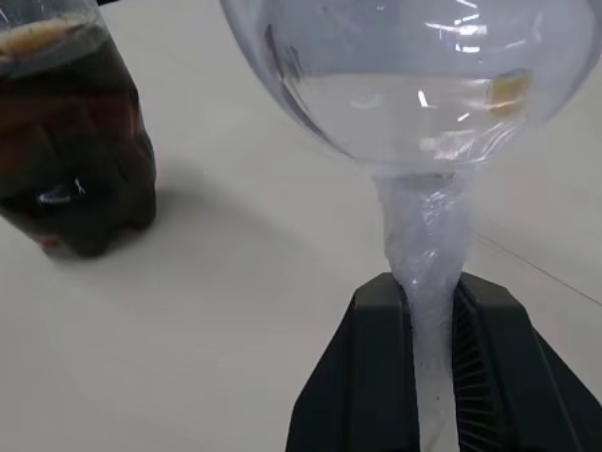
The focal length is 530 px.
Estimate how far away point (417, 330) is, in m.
0.088
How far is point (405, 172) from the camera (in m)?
0.100
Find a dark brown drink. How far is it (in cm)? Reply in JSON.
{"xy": [46, 130], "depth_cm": 20.5}
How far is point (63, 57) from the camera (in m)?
0.200
